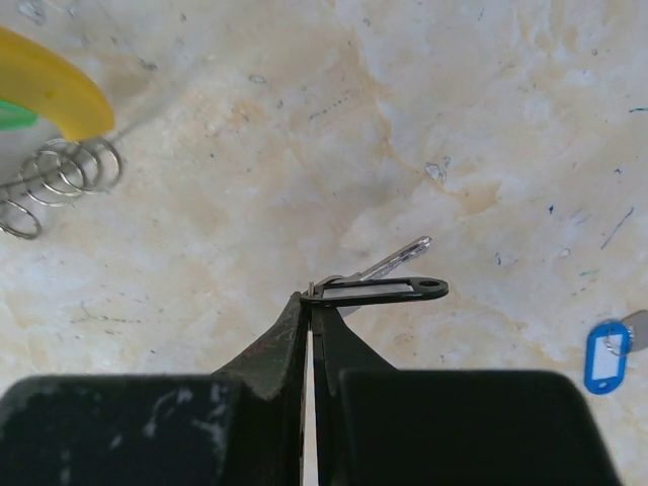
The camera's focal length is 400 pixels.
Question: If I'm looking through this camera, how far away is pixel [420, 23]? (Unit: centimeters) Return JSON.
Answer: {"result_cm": 15.9}

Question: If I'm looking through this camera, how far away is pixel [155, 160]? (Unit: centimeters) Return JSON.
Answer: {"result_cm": 16.7}

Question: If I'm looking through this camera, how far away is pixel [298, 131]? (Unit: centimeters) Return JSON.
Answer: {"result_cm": 16.9}

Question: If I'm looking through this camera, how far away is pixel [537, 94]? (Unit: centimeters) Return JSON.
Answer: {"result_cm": 17.2}

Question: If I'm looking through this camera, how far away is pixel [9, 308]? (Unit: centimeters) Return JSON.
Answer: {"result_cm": 18.3}

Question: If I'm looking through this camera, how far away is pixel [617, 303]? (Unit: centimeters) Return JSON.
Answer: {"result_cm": 21.3}

